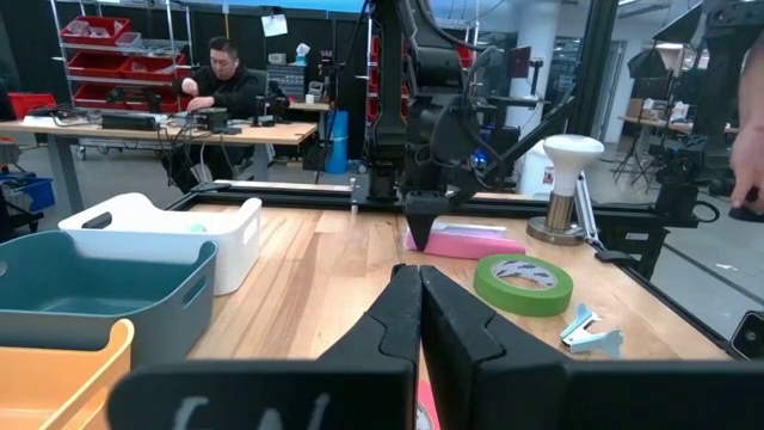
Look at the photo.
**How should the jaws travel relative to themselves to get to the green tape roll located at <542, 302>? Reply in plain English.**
To bring the fingertips to the green tape roll located at <542, 302>, the gripper must move 17.0 cm to the right, 18.6 cm down and 28.7 cm forward.

